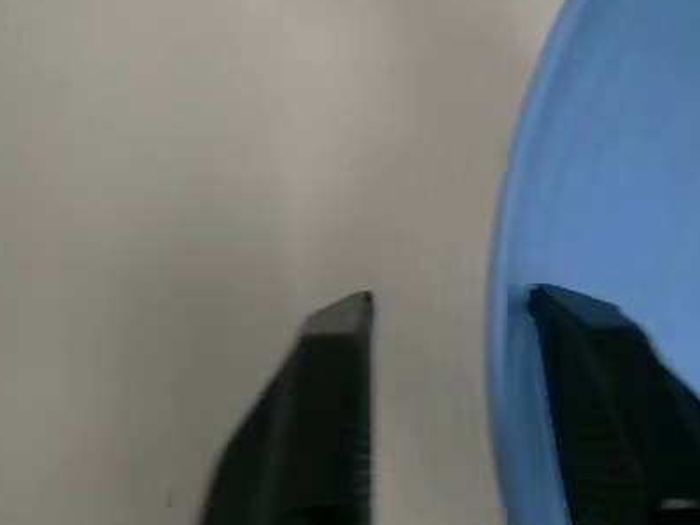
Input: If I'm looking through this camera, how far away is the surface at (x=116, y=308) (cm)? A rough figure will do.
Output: About 18 cm.
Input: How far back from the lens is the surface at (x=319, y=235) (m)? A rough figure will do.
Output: It's about 0.23 m away.
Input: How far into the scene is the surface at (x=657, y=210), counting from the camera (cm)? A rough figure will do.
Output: About 11 cm from the camera.
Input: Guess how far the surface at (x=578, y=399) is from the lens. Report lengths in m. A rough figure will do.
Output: It's roughly 0.08 m from the lens.
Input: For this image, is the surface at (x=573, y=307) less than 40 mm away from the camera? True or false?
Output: false
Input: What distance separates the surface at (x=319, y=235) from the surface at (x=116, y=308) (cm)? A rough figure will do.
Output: It comes to 8 cm.
